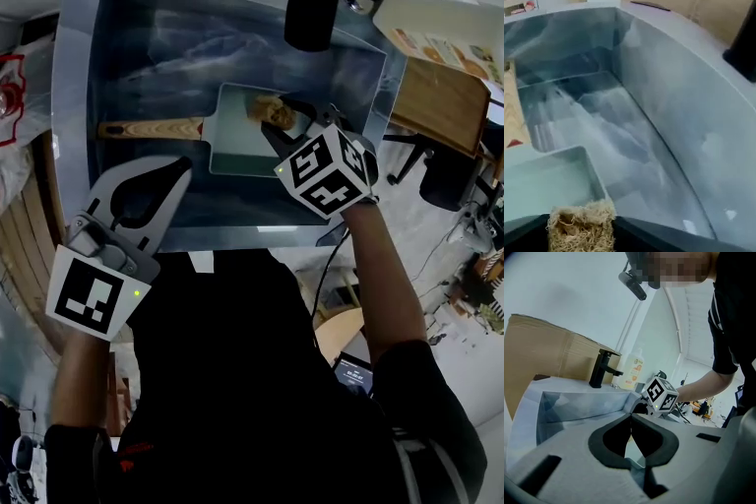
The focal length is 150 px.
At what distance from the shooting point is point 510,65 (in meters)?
0.177

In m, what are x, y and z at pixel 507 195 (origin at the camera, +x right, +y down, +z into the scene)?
(-0.137, 0.079, 0.123)

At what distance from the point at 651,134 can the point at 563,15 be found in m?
0.229

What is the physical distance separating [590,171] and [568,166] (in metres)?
0.032

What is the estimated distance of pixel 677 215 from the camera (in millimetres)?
175

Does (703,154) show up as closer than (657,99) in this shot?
Yes

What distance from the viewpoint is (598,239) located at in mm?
70

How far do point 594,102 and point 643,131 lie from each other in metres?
0.095

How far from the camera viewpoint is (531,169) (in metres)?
0.140

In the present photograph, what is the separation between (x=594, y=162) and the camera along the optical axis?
0.620 ft

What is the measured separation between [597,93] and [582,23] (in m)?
0.122

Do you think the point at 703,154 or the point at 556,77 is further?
the point at 556,77

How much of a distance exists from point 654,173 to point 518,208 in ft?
0.580

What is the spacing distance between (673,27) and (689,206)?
0.778ft

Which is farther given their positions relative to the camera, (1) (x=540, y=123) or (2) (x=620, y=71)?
(2) (x=620, y=71)

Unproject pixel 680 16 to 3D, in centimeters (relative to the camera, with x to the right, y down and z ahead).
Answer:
(10.3, -20.2, 26.3)

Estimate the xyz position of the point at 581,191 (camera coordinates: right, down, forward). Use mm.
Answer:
(-53, 75, 156)

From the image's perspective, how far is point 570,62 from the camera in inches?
10.38

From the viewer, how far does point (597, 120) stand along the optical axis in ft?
0.764

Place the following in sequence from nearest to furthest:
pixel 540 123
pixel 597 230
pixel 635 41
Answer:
pixel 597 230
pixel 540 123
pixel 635 41

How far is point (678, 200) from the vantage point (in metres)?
0.188

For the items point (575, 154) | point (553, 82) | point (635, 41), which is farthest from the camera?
point (553, 82)

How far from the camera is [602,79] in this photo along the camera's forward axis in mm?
303
